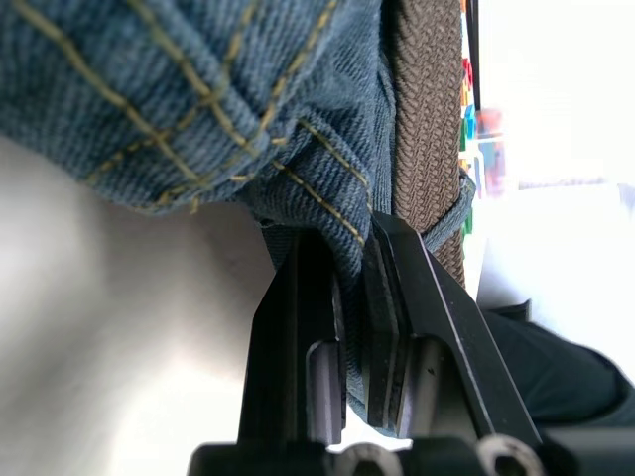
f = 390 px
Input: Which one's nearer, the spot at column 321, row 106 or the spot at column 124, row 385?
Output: the spot at column 321, row 106
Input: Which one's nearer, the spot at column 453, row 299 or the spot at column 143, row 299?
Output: the spot at column 453, row 299
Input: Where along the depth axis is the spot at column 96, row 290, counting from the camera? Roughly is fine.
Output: about 8 centimetres
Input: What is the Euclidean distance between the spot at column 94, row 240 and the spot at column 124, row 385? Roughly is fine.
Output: about 3 centimetres
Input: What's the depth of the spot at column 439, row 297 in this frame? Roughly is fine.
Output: about 6 centimetres
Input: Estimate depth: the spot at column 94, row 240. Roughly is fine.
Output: about 8 centimetres
